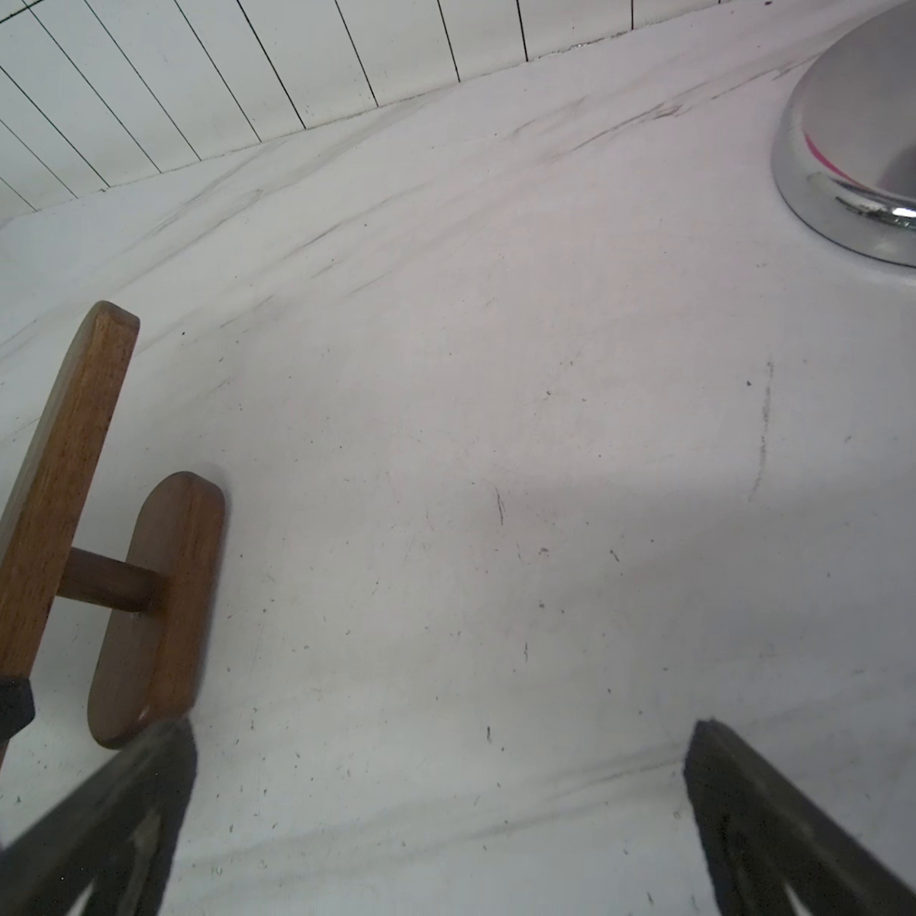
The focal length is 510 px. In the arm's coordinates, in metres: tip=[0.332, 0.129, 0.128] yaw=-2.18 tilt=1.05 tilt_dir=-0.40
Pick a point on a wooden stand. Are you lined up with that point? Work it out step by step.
Wooden stand: at (41, 546)
Spot straight below the gripper: (545, 775)
Gap right in the image ≈ -0.180 m
Gap up in the image ≈ 0.072 m
Image right, in the arm's axes = (cos(yaw), sin(yaw)) = (cos(-2.18), sin(-2.18)) = (-0.572, -0.820)
Image up, in the arm's axes = (-sin(yaw), cos(yaw)) = (0.820, -0.572)
Move = gap right × image right + gap up × image up = -0.180 × (-0.572, -0.820) + 0.072 × (0.820, -0.572) = (0.162, 0.106) m
Goal = tip + move = (0.332, 0.129) + (0.162, 0.106) = (0.494, 0.235) m
Length of the move = √(0.162² + 0.106²) = 0.194 m
Lined up (within 0.02 m)? 0.194 ≥ 0.02, so no
